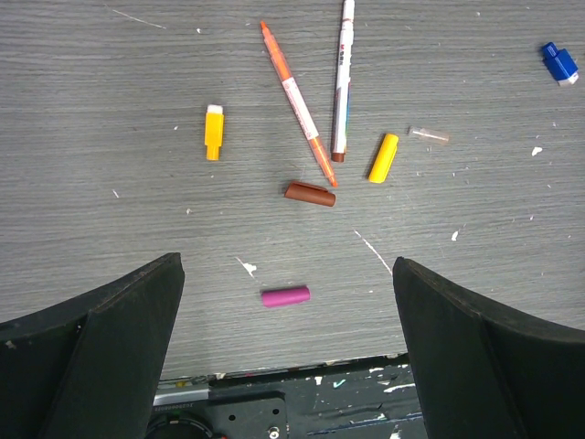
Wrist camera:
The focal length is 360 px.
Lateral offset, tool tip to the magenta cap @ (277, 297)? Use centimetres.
From here, 1.1 cm left.
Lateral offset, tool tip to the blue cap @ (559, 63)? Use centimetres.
From here, 22.6 cm right.
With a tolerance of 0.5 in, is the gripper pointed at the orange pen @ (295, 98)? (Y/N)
N.
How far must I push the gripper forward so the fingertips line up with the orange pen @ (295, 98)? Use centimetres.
The orange pen @ (295, 98) is 16.5 cm ahead.
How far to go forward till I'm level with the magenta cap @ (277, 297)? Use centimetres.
The magenta cap @ (277, 297): 6.2 cm.
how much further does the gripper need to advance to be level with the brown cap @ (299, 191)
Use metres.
Roughly 0.119 m.
